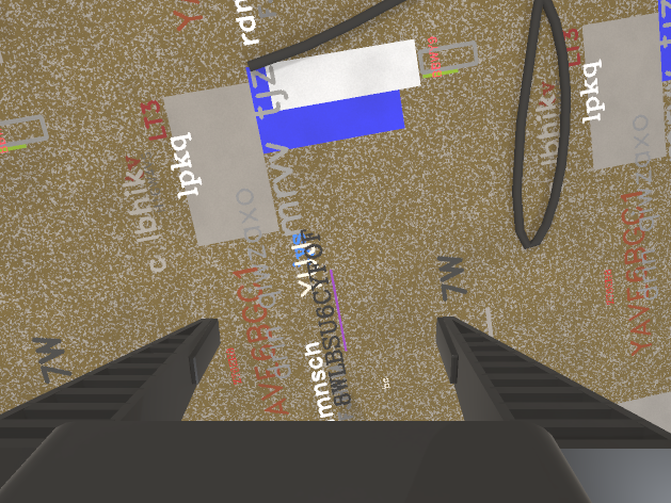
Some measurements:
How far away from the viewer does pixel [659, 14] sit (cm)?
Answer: 27.1 centimetres or so.
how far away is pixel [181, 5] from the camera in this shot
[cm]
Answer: 24.7 centimetres from the camera.
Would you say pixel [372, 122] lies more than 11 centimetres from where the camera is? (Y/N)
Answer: Y.
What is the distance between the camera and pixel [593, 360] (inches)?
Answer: Somewhere near 12.0 inches.
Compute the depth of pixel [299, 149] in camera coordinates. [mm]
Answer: Roughly 264 millimetres.
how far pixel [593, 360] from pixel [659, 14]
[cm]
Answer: Roughly 20.9 centimetres in a straight line.
